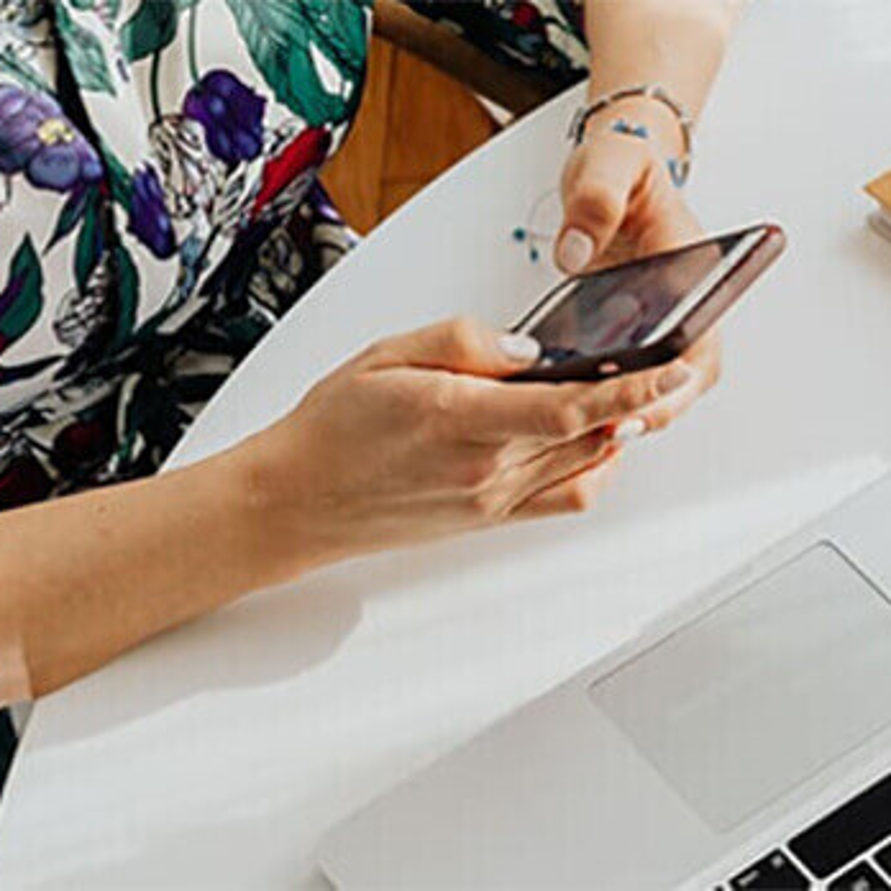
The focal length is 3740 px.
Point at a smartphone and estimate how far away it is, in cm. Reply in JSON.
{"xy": [643, 305], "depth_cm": 148.8}
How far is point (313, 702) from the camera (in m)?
1.48
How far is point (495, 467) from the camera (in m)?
1.51
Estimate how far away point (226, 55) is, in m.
1.67
